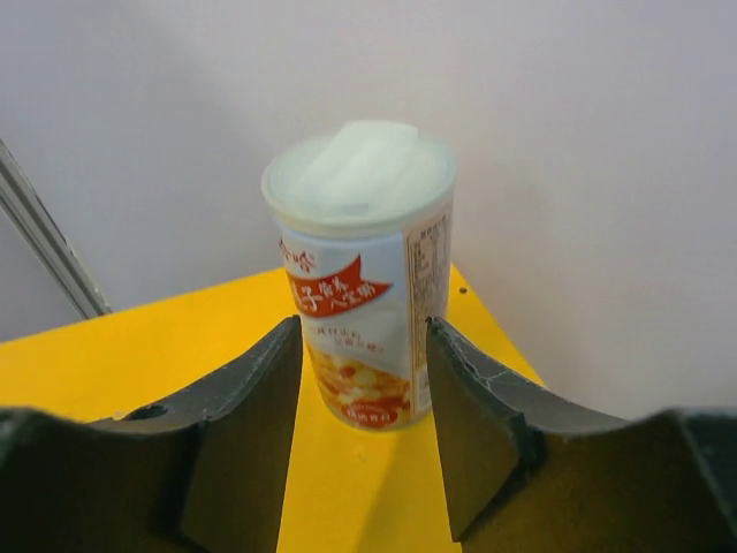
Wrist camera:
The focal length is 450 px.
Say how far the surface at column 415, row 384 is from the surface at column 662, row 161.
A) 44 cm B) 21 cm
B) 21 cm
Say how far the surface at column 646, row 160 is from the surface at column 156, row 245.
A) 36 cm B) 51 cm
B) 51 cm
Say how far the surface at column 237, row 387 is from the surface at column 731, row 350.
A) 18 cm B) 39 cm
B) 39 cm
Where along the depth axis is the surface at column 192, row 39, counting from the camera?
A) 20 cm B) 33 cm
B) 33 cm
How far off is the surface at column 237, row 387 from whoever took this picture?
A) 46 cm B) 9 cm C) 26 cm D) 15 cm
B) 9 cm
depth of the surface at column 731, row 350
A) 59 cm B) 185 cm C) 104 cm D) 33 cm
D) 33 cm
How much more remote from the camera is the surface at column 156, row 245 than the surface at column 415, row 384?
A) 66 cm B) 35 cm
B) 35 cm
